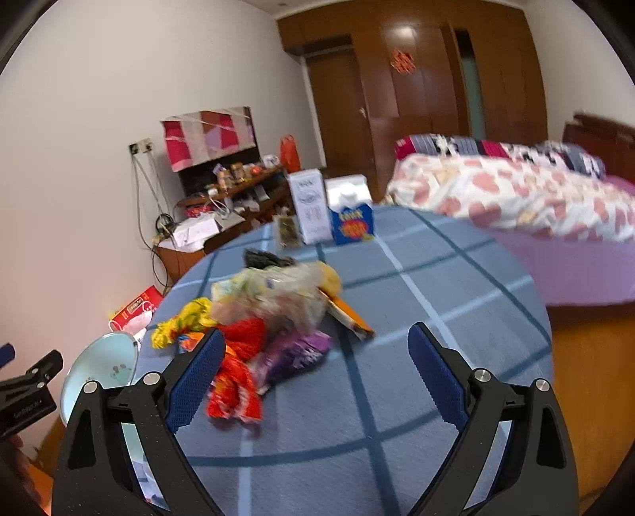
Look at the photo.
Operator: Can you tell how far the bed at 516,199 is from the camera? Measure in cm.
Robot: Roughly 57.7 cm.
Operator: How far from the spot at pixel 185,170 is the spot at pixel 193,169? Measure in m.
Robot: Roughly 0.074 m.
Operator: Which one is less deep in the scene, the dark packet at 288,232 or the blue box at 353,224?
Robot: The blue box.
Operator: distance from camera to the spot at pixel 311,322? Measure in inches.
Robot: Roughly 9.3 in.
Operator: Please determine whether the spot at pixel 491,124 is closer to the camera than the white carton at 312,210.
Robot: No.
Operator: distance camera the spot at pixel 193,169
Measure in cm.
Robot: Roughly 141.4 cm.
